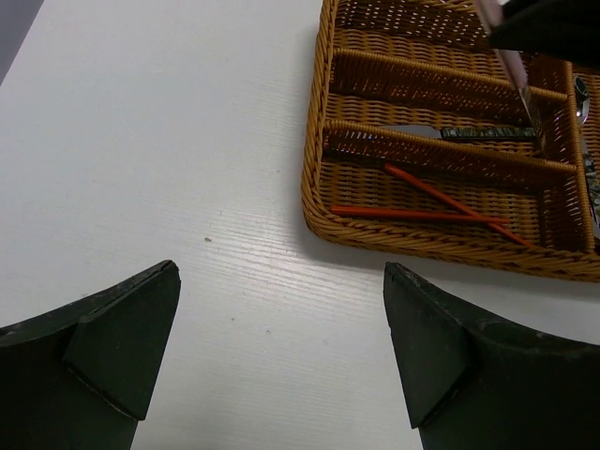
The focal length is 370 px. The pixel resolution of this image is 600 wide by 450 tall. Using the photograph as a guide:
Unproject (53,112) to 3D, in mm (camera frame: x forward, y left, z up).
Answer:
(380, 250, 121)

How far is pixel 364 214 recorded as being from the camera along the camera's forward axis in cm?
36.6

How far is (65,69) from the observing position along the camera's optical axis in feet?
1.301

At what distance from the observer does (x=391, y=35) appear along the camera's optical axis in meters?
0.446

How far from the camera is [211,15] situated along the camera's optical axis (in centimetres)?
43.7

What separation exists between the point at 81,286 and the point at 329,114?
303 millimetres

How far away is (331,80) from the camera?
0.401 meters

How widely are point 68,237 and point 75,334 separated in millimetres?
313

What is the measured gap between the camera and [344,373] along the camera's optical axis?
33.5cm

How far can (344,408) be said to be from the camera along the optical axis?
32.6 cm

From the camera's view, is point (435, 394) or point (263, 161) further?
point (263, 161)

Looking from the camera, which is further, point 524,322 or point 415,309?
point 524,322

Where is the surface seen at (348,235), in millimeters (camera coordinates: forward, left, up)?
(315, -47, -6)

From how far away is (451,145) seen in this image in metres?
0.343

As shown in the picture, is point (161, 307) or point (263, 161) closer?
point (161, 307)

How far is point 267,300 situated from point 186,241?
97 mm

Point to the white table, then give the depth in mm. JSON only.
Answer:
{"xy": [142, 141], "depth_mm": 381}

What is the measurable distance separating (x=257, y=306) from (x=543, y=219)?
316 millimetres
